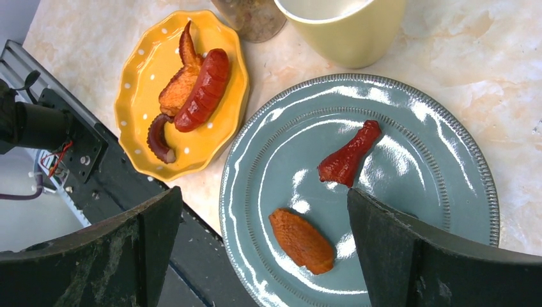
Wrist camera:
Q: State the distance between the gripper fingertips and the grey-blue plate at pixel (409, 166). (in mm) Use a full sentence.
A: The Euclidean distance from the gripper fingertips to the grey-blue plate at pixel (409, 166) is 129 mm.
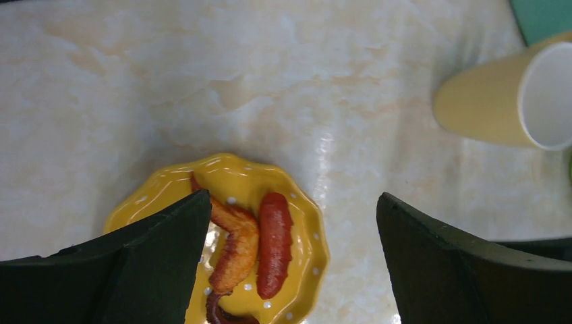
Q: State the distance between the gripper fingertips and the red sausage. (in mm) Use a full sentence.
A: The Euclidean distance from the gripper fingertips to the red sausage is 108 mm.
